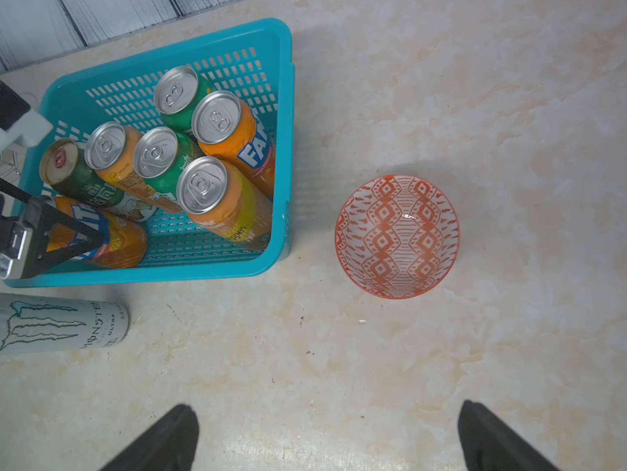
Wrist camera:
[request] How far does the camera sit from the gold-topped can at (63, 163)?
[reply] The gold-topped can at (63, 163) lies at roughly 32.8 cm from the camera.
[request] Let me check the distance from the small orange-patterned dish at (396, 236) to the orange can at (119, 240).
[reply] The real-world distance between the small orange-patterned dish at (396, 236) and the orange can at (119, 240) is approximately 34.0 cm.
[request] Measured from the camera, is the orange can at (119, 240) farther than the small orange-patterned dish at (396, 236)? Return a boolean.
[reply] true
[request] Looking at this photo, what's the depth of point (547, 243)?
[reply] From the lens, point (547, 243) is about 26.3 cm away.
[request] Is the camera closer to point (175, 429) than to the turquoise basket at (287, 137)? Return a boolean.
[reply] true
